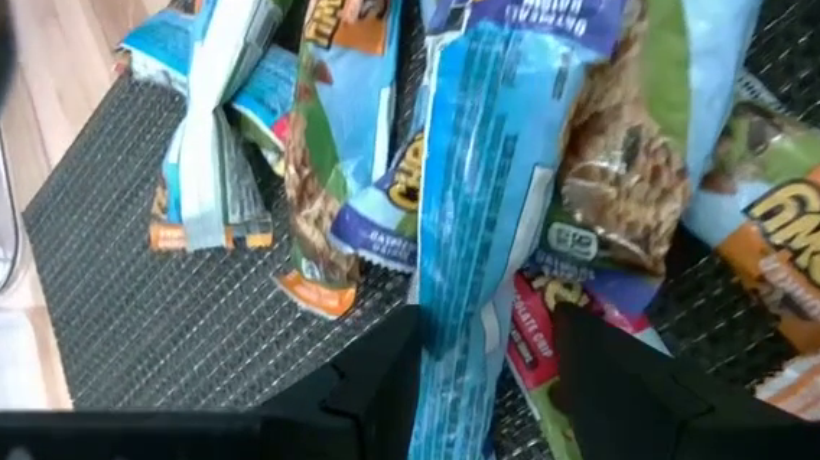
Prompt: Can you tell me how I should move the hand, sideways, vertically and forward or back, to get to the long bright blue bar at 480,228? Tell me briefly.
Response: The fingertips need to go 0.4 cm to the left, 2.8 cm up and 1.2 cm back.

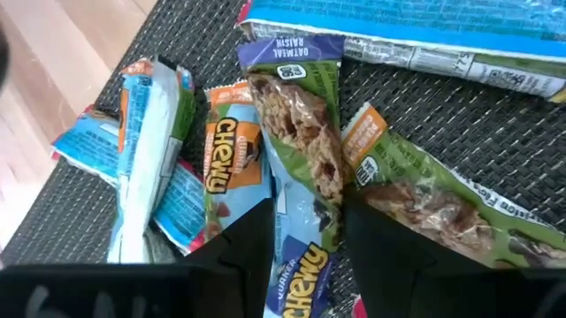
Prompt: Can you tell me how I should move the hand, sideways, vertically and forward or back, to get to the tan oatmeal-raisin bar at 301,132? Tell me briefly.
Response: The fingertips need to go 0.4 cm to the left, 2.9 cm up and 0.7 cm forward.

